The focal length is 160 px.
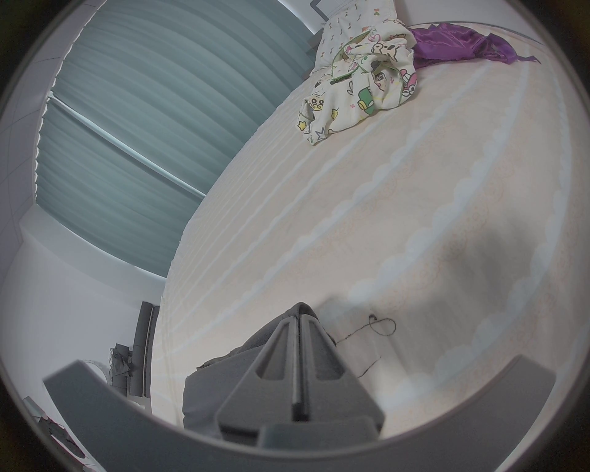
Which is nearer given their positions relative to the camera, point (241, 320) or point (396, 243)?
point (396, 243)

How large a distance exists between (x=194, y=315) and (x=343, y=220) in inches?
15.18

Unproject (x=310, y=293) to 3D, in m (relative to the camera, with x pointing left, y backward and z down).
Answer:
(-0.015, -0.144, 0.053)

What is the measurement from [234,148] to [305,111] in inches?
50.01

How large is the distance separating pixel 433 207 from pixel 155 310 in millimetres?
2647

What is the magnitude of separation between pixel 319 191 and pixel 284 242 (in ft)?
0.26

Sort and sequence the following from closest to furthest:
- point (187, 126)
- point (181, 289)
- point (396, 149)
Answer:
point (396, 149) < point (181, 289) < point (187, 126)

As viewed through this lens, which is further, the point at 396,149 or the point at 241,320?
the point at 241,320

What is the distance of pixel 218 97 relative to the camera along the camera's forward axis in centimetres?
94.0

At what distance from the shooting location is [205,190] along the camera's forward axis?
4.647 feet

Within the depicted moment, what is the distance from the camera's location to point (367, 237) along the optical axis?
0.13 m

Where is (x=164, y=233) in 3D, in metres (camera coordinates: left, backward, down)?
(1.536, -1.564, -0.037)

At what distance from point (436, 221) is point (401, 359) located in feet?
0.32

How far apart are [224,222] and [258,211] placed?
189 millimetres

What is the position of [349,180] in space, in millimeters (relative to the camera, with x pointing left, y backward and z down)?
(-63, -170, -63)

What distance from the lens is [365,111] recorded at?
190 millimetres

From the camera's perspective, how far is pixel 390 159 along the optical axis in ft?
0.47

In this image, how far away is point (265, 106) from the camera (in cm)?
110.3

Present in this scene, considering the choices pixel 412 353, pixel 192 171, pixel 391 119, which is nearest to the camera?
pixel 412 353

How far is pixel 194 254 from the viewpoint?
54.3 cm

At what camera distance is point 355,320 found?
10.6cm

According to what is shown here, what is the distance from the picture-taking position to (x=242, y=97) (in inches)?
39.44

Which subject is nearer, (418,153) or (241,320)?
(418,153)
